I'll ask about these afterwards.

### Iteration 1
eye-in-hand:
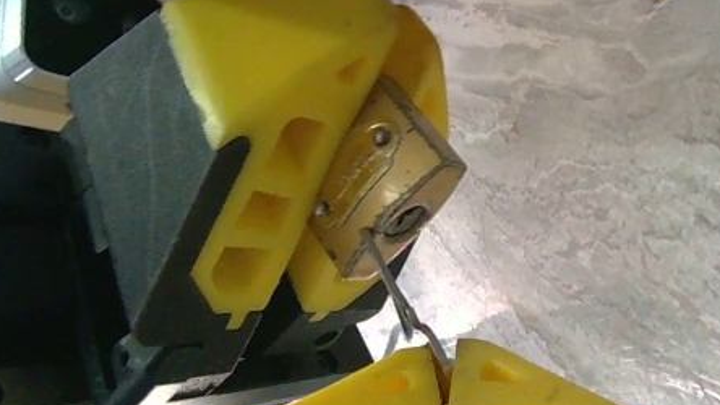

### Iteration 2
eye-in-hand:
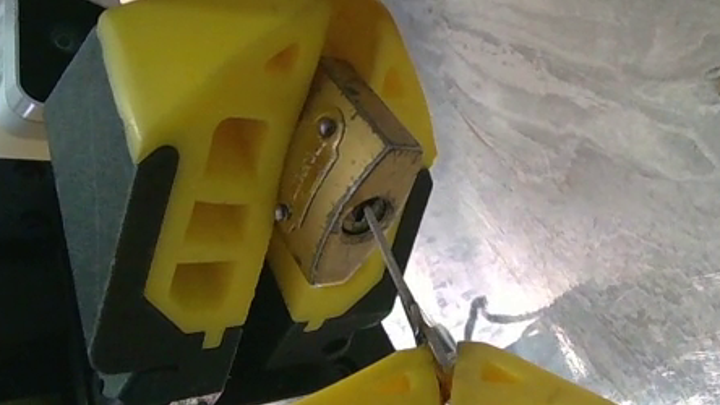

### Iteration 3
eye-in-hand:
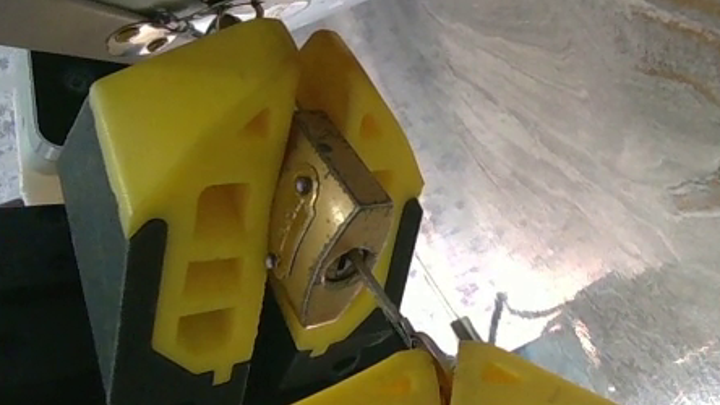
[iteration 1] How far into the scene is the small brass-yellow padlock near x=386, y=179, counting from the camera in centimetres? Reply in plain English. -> It's about 10.9 centimeters away.
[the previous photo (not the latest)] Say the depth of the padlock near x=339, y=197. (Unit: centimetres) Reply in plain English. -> It's about 9.7 centimeters away.
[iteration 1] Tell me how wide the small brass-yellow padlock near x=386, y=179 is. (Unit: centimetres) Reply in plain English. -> 2.1 centimeters wide.
